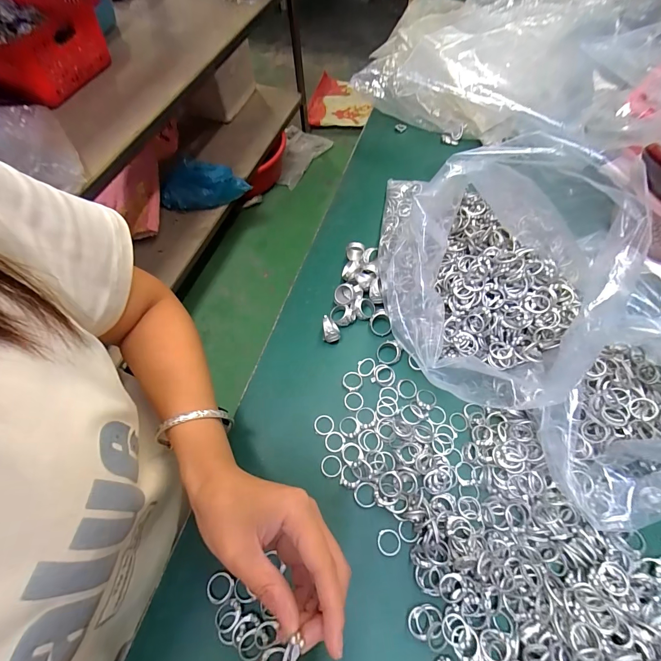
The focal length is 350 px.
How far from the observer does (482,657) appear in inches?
10.35

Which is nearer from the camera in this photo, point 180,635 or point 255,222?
point 180,635

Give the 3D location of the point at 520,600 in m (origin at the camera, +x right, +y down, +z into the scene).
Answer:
(0.157, 0.222, 0.285)

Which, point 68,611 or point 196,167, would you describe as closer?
point 68,611

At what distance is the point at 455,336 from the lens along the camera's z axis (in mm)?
352

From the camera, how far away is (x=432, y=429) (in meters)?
0.353

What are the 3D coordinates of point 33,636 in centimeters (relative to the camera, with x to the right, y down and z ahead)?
(-13.6, 14.1, 15.9)

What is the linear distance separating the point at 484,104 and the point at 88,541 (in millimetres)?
655

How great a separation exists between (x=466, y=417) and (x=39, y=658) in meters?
0.345

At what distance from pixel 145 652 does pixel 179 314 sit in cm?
28.0

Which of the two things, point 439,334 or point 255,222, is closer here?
point 439,334

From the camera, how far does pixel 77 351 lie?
201 millimetres

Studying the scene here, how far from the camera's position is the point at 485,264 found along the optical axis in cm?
34.6

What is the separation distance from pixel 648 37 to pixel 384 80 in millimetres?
374

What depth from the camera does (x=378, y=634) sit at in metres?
0.278

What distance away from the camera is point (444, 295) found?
36.2 cm

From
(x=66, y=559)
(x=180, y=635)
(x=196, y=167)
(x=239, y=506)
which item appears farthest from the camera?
(x=196, y=167)

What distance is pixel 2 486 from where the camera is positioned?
15.4 centimetres

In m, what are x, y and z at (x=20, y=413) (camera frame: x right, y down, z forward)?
(-0.148, 0.040, 0.165)

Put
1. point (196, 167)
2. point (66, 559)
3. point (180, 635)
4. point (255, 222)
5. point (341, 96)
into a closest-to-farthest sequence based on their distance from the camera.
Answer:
1. point (66, 559)
2. point (180, 635)
3. point (196, 167)
4. point (255, 222)
5. point (341, 96)

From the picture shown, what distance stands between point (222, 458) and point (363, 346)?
198mm

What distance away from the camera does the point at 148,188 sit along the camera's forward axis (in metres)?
1.106

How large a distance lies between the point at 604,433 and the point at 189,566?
0.385m
